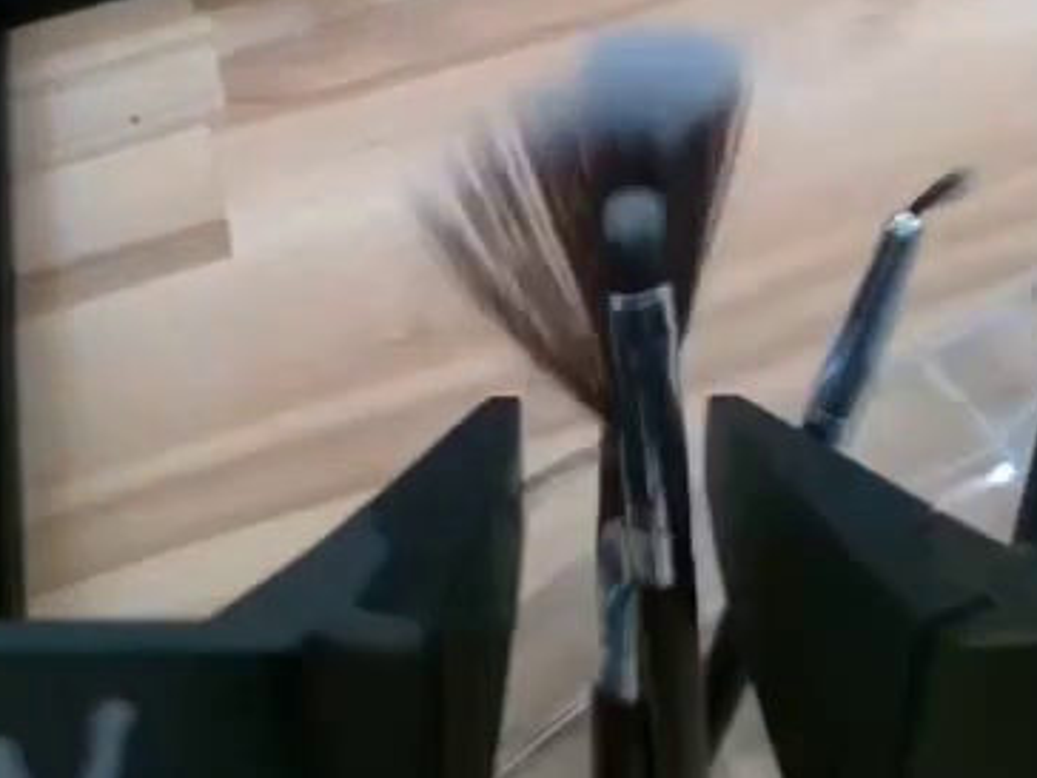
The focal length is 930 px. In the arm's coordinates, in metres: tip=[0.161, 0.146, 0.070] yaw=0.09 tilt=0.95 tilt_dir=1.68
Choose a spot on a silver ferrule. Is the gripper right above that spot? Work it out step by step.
Silver ferrule: at (639, 314)
Going straight down, the gripper lands at: (622, 445)
Error right in the image ≈ 0.001 m
Error up in the image ≈ 0.008 m
Image right, in the arm's axes = (cos(yaw), sin(yaw)) = (cos(0.09), sin(0.09)) = (0.996, 0.090)
Image up, in the arm's axes = (-sin(yaw), cos(yaw)) = (-0.090, 0.996)
Move = error right × image right + error up × image up = 0.001 × (0.996, 0.090) + 0.008 × (-0.090, 0.996) = (0.000, 0.008) m
Goal = tip + move = (0.161, 0.146) + (0.000, 0.008) = (0.161, 0.154) m
Length of the move = √(0.000² + 0.008²) = 0.008 m
Lined up (within 0.02 m)? 0.008 < 0.02, so yes
